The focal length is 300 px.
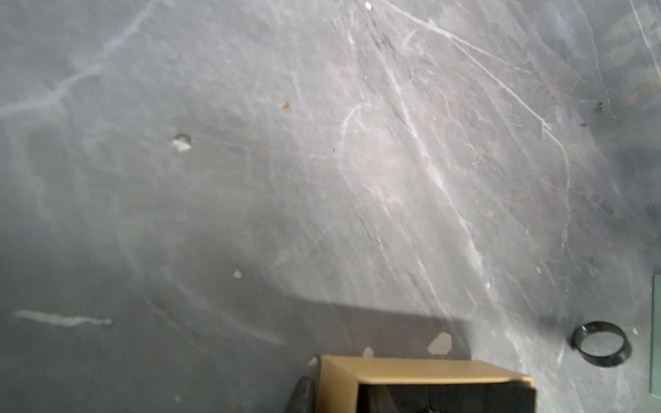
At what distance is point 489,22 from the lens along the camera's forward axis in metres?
0.162

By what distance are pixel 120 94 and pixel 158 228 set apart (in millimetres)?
36

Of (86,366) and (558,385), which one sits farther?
(558,385)

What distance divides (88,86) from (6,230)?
39 millimetres

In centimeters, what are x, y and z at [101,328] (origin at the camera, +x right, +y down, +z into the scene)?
(-5.8, 2.9, 7.8)

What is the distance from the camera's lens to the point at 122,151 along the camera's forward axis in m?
0.086

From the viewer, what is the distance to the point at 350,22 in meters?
0.124

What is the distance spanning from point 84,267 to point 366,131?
97 millimetres

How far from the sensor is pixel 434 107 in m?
0.137

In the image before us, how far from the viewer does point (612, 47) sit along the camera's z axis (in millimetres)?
224

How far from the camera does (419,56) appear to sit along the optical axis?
0.137 metres

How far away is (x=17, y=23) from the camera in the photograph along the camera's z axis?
0.081m

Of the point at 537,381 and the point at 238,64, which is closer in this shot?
the point at 238,64

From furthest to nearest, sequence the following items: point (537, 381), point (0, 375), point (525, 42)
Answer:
point (525, 42) > point (537, 381) > point (0, 375)

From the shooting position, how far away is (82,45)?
86mm

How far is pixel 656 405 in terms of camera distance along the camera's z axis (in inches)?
7.34

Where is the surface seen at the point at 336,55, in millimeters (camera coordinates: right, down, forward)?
(3, -55, 119)

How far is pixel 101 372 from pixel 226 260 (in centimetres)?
3.9

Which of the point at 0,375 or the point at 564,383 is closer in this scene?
the point at 0,375

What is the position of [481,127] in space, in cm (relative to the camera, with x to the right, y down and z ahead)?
(7.6, -3.7, 14.8)

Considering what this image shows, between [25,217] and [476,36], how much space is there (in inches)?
7.45

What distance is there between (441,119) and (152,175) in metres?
0.117

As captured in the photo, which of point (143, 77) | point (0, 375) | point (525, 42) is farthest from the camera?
point (525, 42)
